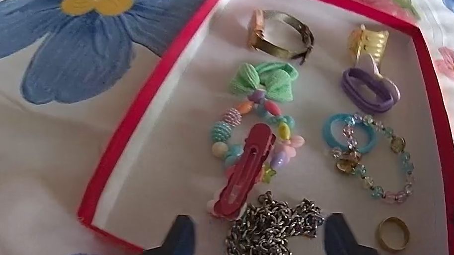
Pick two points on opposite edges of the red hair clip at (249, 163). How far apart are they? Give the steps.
Physical size ≈ 6.2 cm
Endpoints: (221, 218), (270, 126)
Apparent size = √((270 − 221)² + (218 − 126)²) = 104 px
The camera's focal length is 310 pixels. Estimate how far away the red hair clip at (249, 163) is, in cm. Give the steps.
Distance from the camera = focal length × physical size / apparent size = 310 × 6.2 / 104 = 18.5 cm
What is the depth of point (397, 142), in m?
0.23
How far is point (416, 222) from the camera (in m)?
0.19
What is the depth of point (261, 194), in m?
0.19
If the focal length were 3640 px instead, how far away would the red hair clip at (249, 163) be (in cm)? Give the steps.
Distance from the camera = focal length × physical size / apparent size = 3640 × 6.2 / 104 = 217.0 cm
